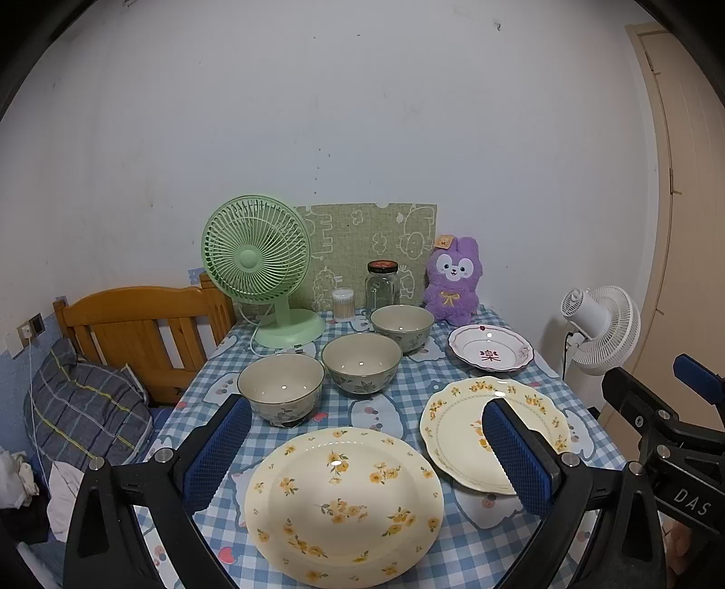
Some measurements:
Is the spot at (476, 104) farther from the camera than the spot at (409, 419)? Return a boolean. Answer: true
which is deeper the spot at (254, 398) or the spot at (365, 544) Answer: the spot at (254, 398)
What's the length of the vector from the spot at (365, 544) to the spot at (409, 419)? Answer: 0.204 meters
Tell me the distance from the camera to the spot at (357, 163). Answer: 0.598 meters
